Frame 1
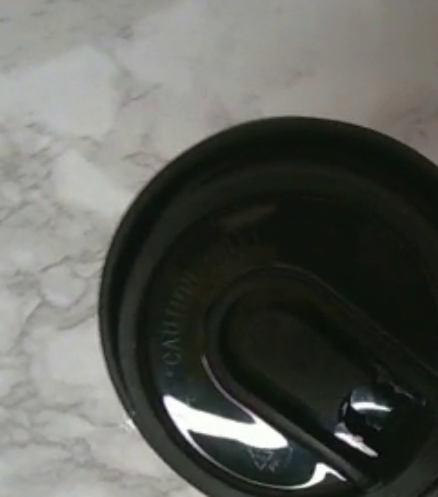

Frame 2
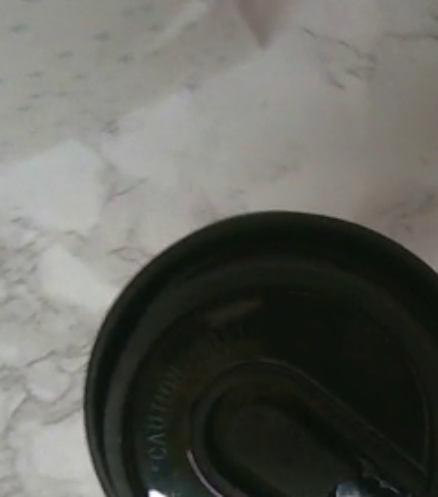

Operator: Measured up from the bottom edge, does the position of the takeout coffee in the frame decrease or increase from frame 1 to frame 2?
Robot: Decrease.
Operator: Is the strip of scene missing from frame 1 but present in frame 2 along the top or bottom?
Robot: Top.
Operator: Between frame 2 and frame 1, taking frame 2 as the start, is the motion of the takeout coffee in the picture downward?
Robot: No.
